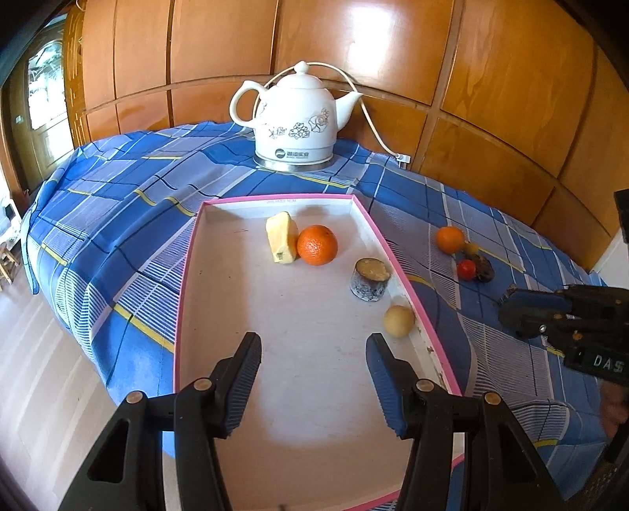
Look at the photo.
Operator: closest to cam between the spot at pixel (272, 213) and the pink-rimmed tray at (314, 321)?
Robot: pink-rimmed tray at (314, 321)
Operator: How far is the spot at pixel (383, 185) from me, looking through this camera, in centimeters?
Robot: 38.2
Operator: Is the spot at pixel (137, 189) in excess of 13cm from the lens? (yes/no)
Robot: yes
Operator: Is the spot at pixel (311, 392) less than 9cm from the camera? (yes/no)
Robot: no
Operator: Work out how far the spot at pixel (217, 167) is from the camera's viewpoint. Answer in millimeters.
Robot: 376
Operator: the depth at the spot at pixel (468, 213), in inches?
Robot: 15.6
